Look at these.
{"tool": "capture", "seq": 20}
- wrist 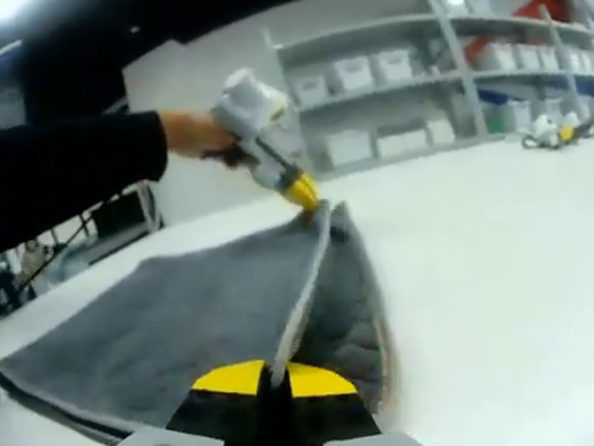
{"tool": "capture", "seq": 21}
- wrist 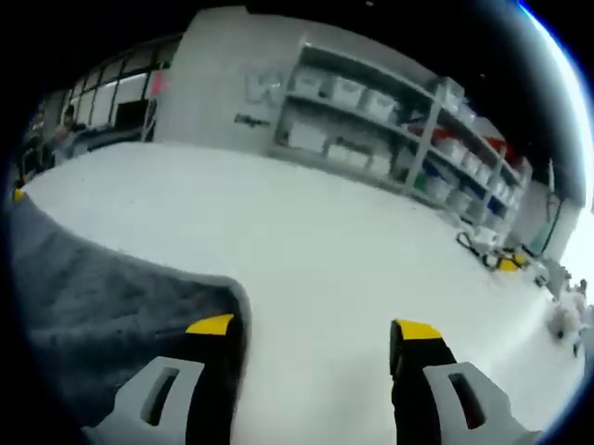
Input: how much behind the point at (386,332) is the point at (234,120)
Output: about 182.4 cm
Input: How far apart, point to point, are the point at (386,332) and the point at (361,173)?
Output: about 200.1 cm
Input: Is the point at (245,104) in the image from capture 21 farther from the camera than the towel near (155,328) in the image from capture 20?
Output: yes
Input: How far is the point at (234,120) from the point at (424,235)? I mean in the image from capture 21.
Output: about 236.5 cm
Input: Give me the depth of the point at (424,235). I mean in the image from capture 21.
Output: about 41.5 cm
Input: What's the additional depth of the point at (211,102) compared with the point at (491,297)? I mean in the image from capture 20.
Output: about 251.5 cm
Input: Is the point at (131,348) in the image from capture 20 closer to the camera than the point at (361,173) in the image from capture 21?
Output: yes
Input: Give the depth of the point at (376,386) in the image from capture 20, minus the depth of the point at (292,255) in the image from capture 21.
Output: -10.3 cm
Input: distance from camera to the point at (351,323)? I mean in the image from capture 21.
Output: about 14.6 cm
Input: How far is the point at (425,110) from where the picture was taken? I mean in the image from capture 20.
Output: about 249.4 cm
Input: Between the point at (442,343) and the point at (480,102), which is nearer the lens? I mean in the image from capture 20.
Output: the point at (442,343)
